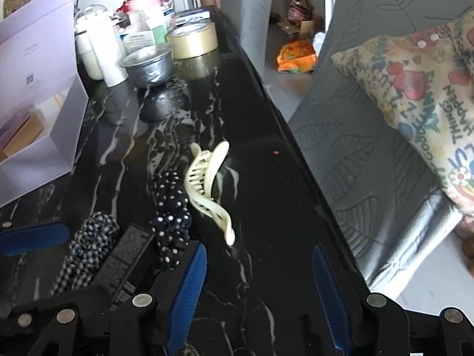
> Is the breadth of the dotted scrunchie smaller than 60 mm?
Yep
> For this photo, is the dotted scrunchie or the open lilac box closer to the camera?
The dotted scrunchie
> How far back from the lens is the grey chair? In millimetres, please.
Roughly 398 mm
